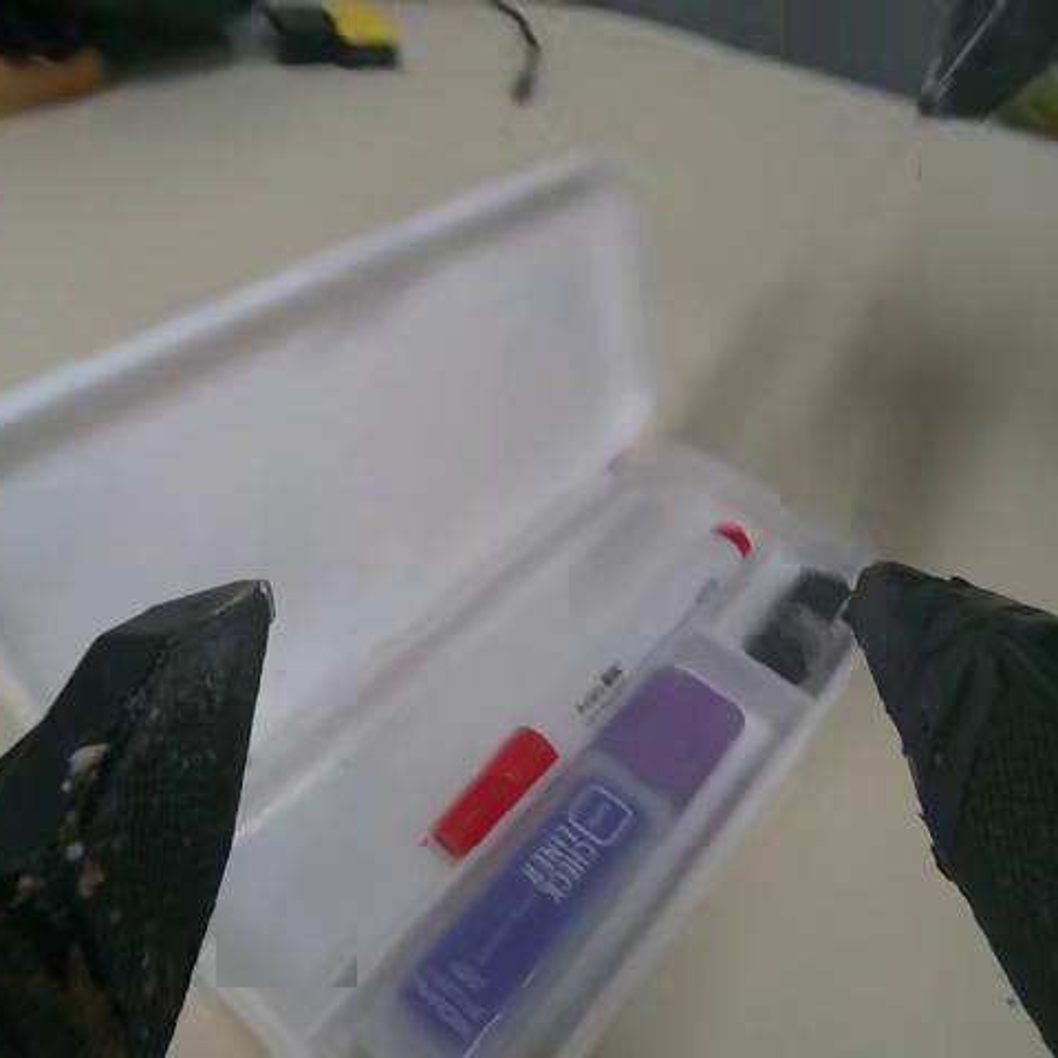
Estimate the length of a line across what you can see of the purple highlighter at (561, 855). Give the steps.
Physical size ≈ 2.2 cm
Endpoints: (526, 828), (613, 896)
Size in the image = √((613 − 526)² + (896 − 828)²) = 110 px
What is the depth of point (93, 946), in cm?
6.1
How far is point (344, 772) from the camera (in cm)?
19.8
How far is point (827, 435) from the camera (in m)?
0.314
